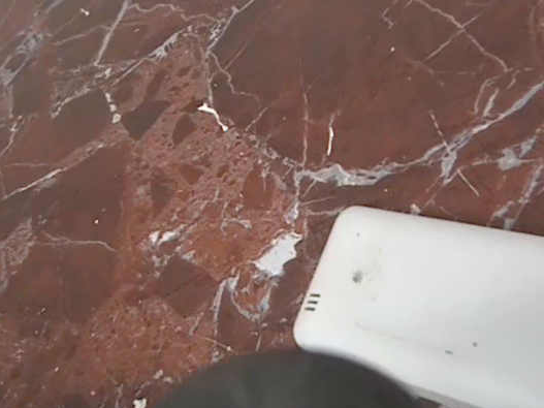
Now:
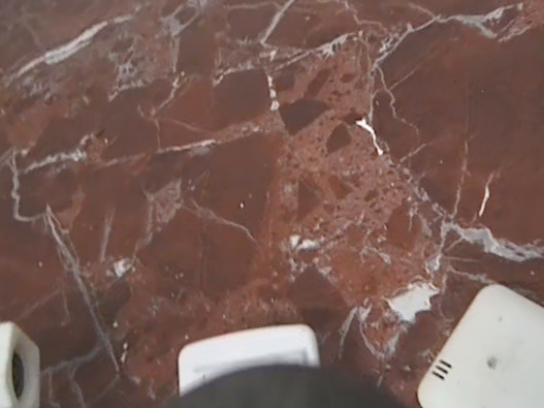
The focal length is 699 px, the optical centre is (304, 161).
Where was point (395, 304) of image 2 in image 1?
[262, 263]
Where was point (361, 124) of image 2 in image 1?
[203, 109]
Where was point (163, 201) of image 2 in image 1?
[15, 244]
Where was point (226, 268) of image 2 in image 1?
[89, 286]
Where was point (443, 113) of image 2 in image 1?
[278, 75]
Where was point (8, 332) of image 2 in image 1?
moved
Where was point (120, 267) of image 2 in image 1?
out of view
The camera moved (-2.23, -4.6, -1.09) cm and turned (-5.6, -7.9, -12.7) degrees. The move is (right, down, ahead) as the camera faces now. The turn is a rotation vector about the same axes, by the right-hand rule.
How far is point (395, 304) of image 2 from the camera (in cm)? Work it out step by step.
In image 1: (262, 263)
Lens distortion: small, but non-square pixels can throw off triangulation
Estimated depth ~ 29.9 cm
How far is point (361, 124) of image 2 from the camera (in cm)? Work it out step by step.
In image 1: (203, 109)
Lens distortion: small
With the camera's turn undone = (203, 109) rotated by (5.6, 7.9, 12.7) degrees = (320, 30)
Shift in y = 30 - 124 = -94 px
Pixels from centre = 30 - 161 = -131 px
Depth = (focal length * move down - pixels from centre * move ahead) / shift = (699 * (-4.6) - (-131) * (-1.09)) / (-94) = (-3215.4 - 142.79) / (-94) = -3358.19 / (-94) = 35.7 cm
